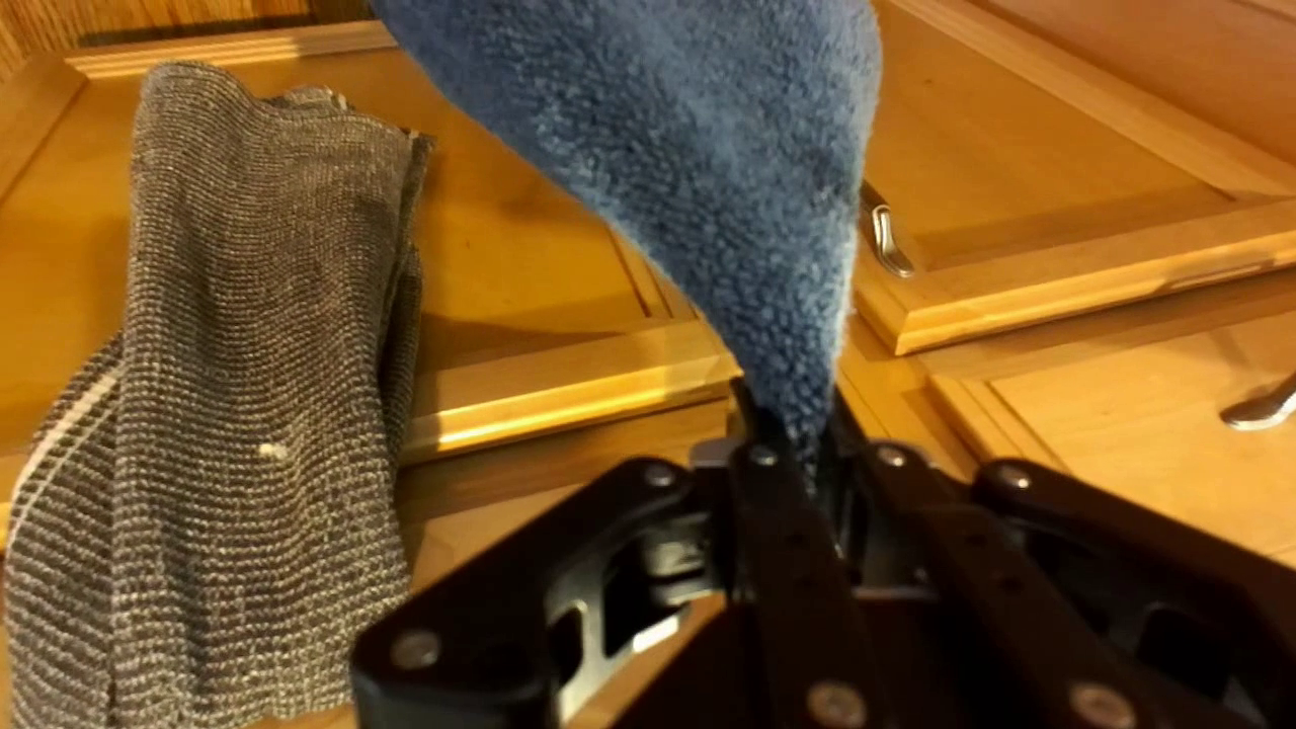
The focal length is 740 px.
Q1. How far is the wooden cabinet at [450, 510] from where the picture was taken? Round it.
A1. 28 centimeters.

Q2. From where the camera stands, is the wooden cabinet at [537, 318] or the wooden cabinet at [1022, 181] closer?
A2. The wooden cabinet at [537, 318].

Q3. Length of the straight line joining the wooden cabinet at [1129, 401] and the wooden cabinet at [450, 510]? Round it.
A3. 29 centimeters.

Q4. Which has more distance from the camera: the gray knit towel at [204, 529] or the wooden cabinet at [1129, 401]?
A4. The wooden cabinet.

